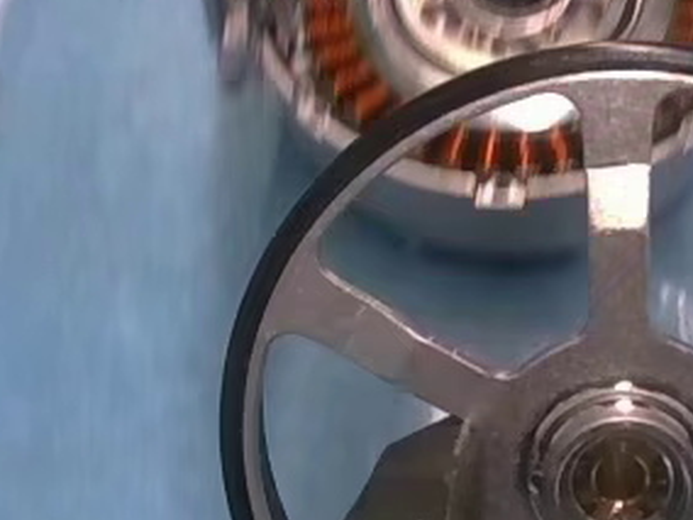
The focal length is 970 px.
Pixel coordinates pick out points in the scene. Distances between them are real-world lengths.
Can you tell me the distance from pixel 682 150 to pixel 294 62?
71 mm

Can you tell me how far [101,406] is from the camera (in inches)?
7.51

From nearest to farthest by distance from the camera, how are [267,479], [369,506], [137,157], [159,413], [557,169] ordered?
[369,506] → [267,479] → [557,169] → [159,413] → [137,157]

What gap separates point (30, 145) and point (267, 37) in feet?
0.21

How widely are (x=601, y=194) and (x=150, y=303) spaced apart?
12.5 cm

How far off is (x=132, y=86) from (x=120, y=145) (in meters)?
0.01

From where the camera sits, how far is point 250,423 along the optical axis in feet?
0.33

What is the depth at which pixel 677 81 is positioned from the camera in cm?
8.6

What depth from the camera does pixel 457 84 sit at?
0.294 feet

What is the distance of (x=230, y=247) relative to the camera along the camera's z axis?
198mm

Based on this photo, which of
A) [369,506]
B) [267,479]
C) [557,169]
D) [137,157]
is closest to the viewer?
[369,506]

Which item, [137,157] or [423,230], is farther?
[137,157]

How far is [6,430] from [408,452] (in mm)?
129

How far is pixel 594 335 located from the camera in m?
0.09

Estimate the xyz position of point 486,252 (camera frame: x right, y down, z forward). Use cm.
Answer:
(2.7, -0.1, 18.0)

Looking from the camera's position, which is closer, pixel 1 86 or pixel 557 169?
pixel 557 169

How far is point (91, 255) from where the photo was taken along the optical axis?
203 millimetres

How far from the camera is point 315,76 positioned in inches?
7.09

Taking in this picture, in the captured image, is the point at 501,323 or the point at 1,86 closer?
the point at 501,323

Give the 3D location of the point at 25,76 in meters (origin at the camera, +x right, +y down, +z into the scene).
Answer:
(-0.067, -0.038, 0.223)

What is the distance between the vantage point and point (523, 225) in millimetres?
168

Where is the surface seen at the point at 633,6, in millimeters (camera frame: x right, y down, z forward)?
(54, -48, 179)
